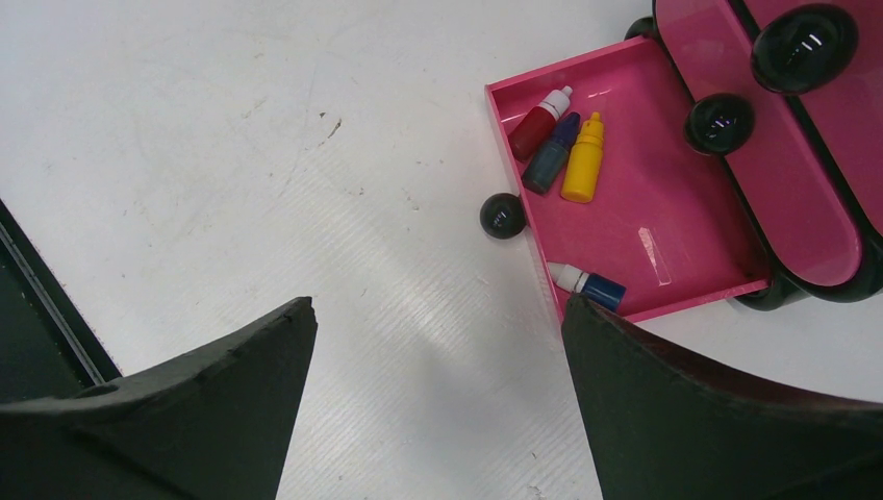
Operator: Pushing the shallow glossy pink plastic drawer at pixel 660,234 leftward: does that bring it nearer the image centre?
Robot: Yes
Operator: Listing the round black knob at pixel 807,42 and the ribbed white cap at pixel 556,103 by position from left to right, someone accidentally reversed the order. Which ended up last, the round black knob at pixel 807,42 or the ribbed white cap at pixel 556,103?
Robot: The ribbed white cap
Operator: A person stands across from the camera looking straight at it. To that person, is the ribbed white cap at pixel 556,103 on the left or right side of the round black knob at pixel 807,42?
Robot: Right
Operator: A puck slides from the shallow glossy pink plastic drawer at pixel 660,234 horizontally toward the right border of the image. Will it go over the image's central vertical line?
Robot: No
